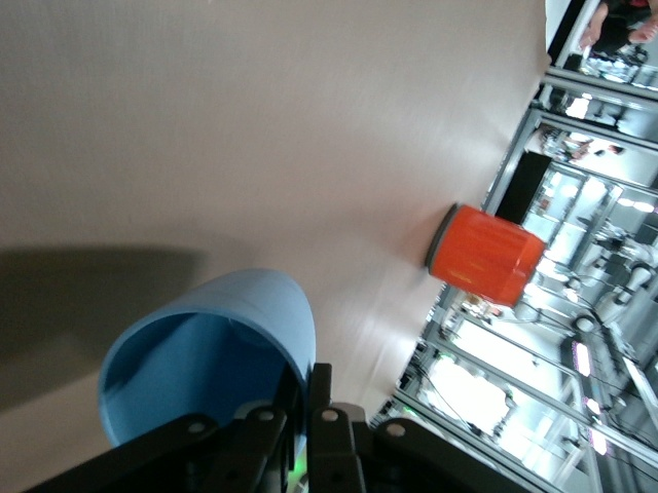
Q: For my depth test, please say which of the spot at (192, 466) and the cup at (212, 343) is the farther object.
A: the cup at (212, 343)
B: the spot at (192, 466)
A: A: the cup at (212, 343)
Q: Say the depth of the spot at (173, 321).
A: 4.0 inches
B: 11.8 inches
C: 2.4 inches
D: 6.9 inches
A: D: 6.9 inches
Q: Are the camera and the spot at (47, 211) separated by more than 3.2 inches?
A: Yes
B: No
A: A: Yes
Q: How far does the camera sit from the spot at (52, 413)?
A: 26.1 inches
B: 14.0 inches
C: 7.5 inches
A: C: 7.5 inches
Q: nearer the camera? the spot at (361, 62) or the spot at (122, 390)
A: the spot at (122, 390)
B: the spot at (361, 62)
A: A: the spot at (122, 390)
